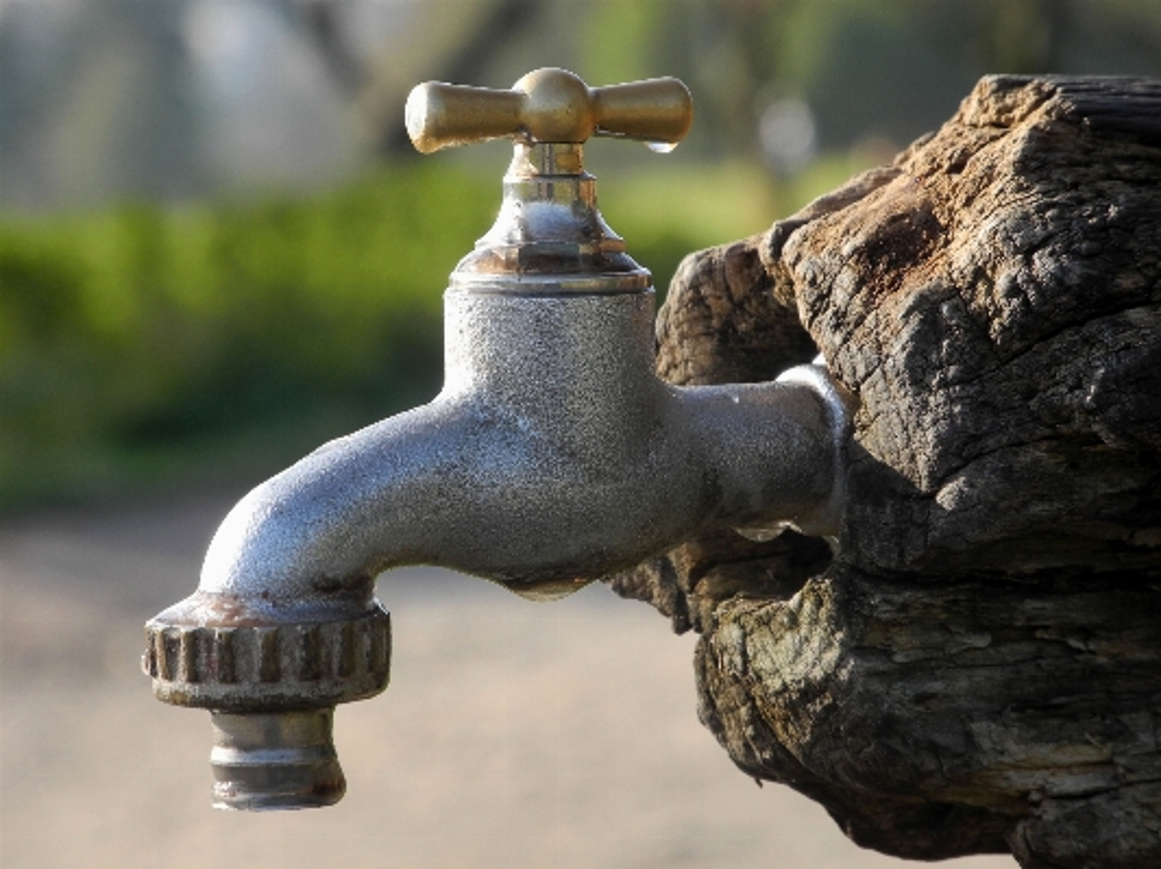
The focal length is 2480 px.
the faucet nozzle measured width (cm): 1.6
bigger object the faucet at (489, 456) | the faucet handle at (550, 112): faucet
depth of the faucet nozzle (cm): 29.4
